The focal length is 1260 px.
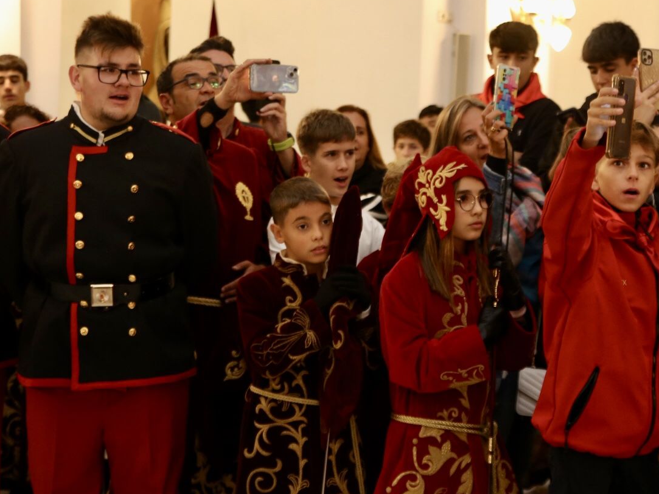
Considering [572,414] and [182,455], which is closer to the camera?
[572,414]

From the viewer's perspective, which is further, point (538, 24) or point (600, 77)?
point (538, 24)

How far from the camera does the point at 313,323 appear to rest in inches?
146

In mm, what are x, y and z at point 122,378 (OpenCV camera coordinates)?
(-634, 403, 3904)

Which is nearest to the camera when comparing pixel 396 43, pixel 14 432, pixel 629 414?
pixel 629 414

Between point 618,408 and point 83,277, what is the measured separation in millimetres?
1666

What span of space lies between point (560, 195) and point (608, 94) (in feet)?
1.03

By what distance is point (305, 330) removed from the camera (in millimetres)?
3714

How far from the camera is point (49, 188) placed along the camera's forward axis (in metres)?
3.93

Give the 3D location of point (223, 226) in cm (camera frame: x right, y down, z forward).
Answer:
(-38, -7, 455)

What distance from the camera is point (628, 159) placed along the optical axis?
3.47 metres

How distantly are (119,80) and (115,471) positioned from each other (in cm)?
123

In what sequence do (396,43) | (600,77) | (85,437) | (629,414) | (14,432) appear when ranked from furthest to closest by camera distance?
1. (396,43)
2. (14,432)
3. (600,77)
4. (85,437)
5. (629,414)

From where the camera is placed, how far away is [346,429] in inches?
153

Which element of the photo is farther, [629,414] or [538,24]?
[538,24]

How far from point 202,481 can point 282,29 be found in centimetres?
723

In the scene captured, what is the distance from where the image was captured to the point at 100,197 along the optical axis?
392 centimetres

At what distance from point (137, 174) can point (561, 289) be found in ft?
4.55

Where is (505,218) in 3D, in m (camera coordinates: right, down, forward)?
(0.62, -0.10, 4.39)

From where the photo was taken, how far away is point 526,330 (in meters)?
3.64

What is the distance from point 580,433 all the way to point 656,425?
214mm

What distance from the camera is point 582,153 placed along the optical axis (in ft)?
10.6

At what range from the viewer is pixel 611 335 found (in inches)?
133
